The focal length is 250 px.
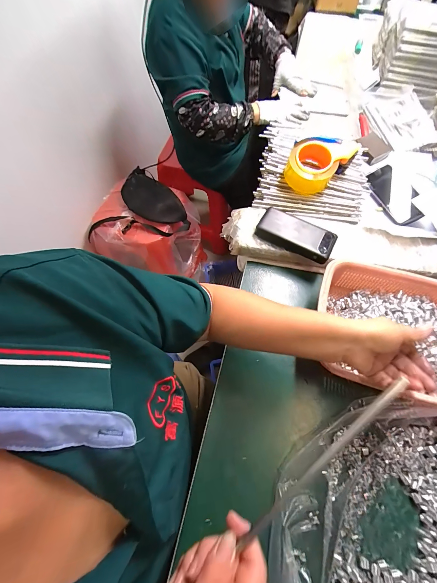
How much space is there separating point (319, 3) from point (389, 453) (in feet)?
5.29

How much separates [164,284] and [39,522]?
0.21 metres

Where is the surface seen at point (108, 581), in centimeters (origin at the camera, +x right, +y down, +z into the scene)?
(-7.5, 19.6, 17.1)

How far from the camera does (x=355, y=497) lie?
0.37 m

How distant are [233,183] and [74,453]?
3.263 feet

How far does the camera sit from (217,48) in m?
0.67

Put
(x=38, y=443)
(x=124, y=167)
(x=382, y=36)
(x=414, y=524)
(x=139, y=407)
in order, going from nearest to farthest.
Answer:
(x=38, y=443), (x=139, y=407), (x=414, y=524), (x=382, y=36), (x=124, y=167)

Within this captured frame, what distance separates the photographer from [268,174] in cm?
58.5

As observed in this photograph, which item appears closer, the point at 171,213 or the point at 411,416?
the point at 411,416

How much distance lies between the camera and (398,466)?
1.256ft

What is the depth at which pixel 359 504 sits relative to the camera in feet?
1.20

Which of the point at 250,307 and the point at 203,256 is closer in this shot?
the point at 250,307

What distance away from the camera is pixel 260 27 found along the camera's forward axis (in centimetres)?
82.5

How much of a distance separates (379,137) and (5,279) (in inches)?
34.90

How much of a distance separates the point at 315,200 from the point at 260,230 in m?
0.16

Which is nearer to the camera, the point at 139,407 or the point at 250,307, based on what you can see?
the point at 139,407

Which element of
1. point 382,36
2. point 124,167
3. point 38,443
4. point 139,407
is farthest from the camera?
point 124,167

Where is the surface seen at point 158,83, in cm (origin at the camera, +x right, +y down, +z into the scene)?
(-16.4, -56.5, 68.7)

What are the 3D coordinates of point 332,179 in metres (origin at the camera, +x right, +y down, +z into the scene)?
(0.258, -0.253, 0.571)

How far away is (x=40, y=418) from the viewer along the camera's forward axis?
0.466 ft

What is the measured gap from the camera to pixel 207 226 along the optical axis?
123.0 centimetres

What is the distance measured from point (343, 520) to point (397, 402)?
188 millimetres

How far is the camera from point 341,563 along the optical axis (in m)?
0.33
